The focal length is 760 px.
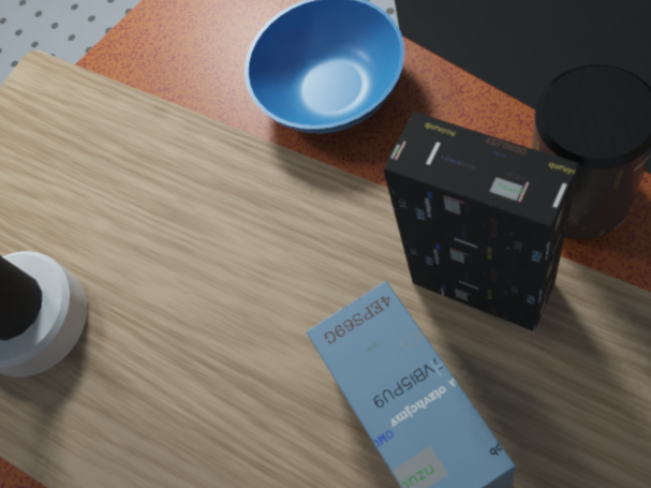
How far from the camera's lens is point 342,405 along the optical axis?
0.526 meters

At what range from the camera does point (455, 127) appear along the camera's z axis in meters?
0.403

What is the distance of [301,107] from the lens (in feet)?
2.069

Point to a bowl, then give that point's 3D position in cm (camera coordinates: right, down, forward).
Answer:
(325, 63), at (0.0, -15.2, 64.5)

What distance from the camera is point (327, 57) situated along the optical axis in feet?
2.122

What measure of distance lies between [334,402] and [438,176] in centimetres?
20.5

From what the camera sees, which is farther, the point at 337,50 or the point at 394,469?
the point at 337,50

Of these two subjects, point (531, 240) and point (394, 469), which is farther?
point (394, 469)

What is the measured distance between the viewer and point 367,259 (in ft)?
1.862

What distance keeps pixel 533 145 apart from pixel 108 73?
39.7 centimetres

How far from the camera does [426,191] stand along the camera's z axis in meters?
0.401

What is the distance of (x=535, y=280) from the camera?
1.437ft

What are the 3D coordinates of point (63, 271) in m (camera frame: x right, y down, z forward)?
(-0.197, 0.021, 0.579)

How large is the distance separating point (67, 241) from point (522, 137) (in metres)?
0.373

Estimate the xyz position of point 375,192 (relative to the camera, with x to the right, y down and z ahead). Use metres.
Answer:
(0.039, -0.040, 0.589)

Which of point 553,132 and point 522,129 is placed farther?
point 522,129

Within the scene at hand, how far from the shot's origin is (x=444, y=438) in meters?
0.425

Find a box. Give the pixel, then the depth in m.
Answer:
(481, 217), 0.397 m

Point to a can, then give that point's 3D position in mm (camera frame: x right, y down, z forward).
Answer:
(601, 138), at (163, -62, 450)

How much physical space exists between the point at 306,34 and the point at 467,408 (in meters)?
0.358
